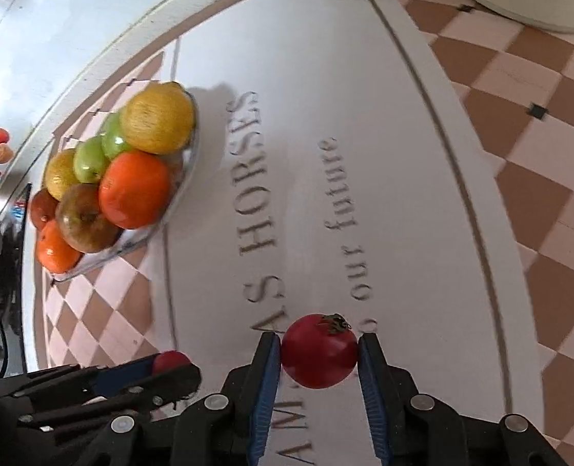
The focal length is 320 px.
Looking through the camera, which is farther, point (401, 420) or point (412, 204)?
point (412, 204)

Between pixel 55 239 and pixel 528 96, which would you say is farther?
pixel 55 239

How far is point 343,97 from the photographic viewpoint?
21.5cm

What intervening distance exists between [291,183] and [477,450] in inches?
7.47

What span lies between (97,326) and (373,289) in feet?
0.919

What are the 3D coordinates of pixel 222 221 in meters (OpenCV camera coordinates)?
(-0.048, -0.009, 0.234)

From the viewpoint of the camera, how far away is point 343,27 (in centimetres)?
23.3

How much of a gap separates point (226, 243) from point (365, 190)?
4.13 inches

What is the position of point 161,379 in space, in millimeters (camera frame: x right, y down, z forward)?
(-70, 77, 149)

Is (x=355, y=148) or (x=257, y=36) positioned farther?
(x=257, y=36)

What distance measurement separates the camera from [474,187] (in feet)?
0.536

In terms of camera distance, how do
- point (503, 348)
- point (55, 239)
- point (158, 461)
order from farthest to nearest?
1. point (55, 239)
2. point (503, 348)
3. point (158, 461)

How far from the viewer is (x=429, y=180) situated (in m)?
0.177

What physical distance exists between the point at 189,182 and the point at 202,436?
0.740 ft

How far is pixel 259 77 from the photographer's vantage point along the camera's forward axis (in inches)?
10.07

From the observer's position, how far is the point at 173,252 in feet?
0.818

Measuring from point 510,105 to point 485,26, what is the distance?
86mm

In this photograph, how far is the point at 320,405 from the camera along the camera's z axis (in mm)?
173

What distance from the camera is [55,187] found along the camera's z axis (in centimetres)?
27.7

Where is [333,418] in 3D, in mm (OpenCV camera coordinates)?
(26, 113, 168)

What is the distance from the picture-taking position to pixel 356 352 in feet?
0.377

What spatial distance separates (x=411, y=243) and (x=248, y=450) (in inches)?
5.75

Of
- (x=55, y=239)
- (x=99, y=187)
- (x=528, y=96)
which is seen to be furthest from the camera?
(x=55, y=239)
